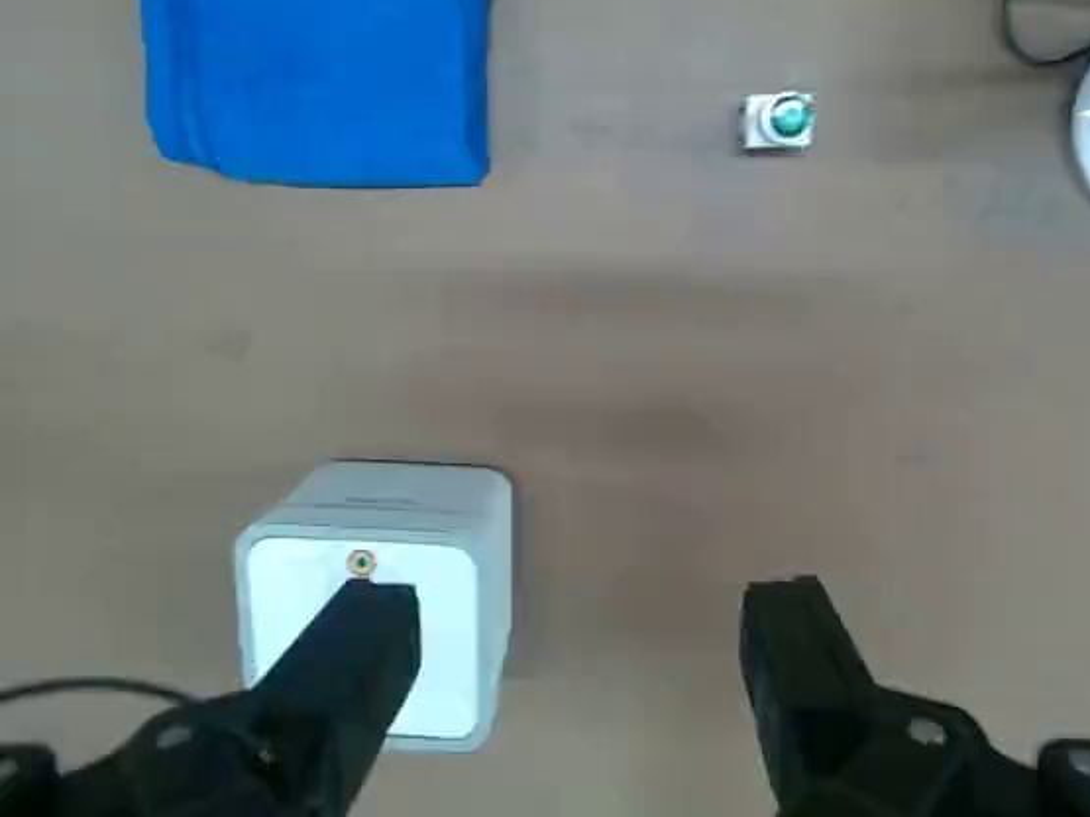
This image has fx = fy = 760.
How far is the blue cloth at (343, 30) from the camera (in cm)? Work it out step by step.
Actual span ≈ 21.0 cm
Endpoints: (142, 30), (488, 30)
Span in the image = 488 - 142 = 346 px
Depth = focal length · actual span / span in the image = 760 · 21.0 / 346 = 46.1 cm
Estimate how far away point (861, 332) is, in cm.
52.9
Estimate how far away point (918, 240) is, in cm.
51.5
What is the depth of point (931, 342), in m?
0.531
